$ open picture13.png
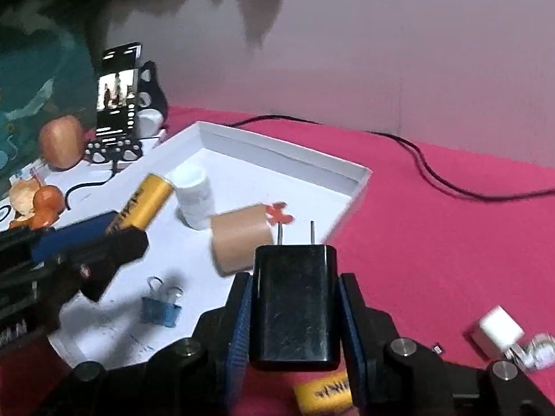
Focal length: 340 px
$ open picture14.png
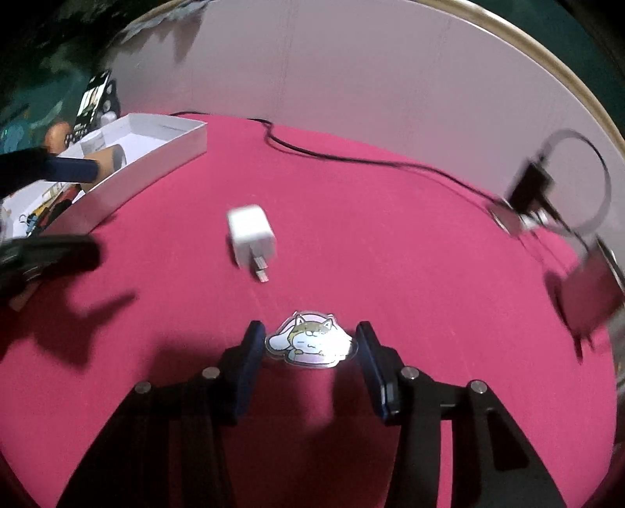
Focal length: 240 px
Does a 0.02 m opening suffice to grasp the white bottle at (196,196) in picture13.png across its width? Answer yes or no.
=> No.
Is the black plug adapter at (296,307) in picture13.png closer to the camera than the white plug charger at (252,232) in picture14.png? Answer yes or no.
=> Yes.
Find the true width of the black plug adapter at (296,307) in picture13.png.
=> 0.027 m.
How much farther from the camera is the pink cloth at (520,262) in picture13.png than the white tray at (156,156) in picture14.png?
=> 0.068 m.
